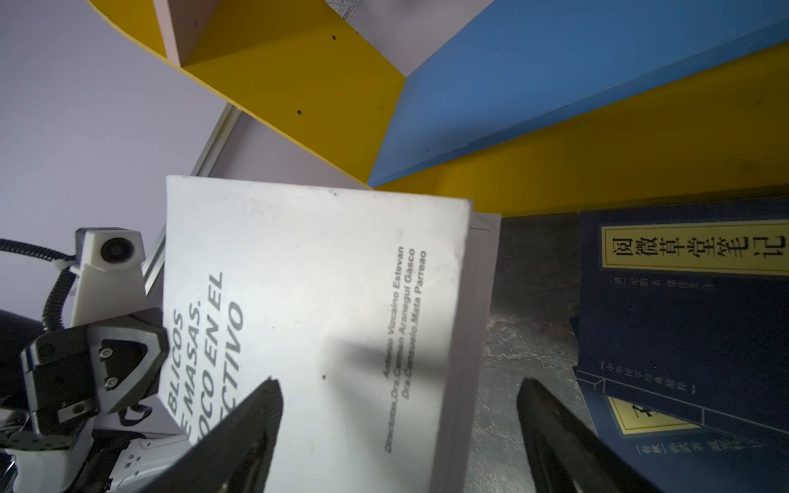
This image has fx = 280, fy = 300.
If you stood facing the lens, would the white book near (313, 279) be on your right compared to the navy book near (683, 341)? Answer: yes
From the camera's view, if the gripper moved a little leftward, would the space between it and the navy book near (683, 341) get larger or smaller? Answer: larger
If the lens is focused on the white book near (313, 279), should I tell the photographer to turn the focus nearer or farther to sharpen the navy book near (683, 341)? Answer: farther
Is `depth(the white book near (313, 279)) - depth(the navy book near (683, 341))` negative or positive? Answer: negative
